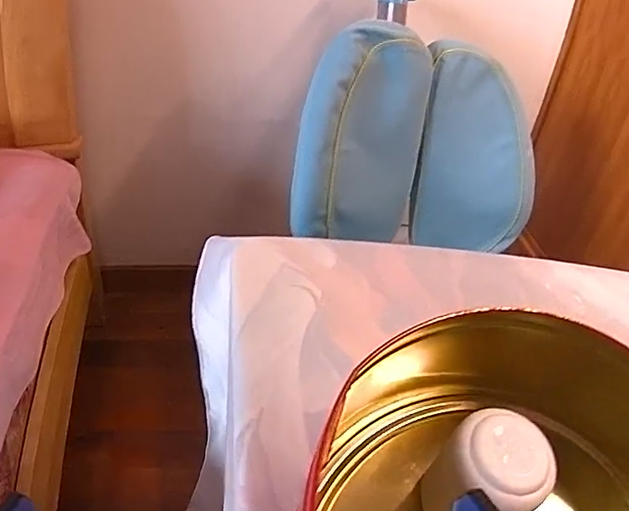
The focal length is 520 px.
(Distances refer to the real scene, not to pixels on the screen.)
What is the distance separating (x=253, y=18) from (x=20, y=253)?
2.105 feet

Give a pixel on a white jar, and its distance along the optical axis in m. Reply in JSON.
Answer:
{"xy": [496, 468], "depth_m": 0.209}

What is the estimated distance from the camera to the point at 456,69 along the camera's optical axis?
76.7 centimetres

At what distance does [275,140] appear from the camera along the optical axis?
1156mm

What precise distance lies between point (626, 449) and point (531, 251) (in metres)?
1.003

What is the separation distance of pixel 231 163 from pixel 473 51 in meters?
0.620

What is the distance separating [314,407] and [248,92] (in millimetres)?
908

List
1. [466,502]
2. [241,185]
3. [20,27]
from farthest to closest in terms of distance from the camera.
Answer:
[241,185] > [20,27] > [466,502]

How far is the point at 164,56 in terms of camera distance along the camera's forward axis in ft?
3.214

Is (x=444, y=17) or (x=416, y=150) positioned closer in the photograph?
(x=416, y=150)

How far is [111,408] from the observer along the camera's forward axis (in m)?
1.040

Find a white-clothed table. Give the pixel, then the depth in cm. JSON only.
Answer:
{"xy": [266, 309], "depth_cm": 35.0}

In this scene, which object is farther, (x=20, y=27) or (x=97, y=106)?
(x=97, y=106)

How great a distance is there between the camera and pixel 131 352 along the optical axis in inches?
46.14

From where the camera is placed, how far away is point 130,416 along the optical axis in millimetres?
1033

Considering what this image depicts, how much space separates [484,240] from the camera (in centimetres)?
89.0

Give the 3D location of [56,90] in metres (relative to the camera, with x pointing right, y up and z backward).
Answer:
(-0.476, 0.339, -0.866)

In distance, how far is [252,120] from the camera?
1.115 meters

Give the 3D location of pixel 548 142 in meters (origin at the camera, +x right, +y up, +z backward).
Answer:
(0.586, 0.302, -1.175)
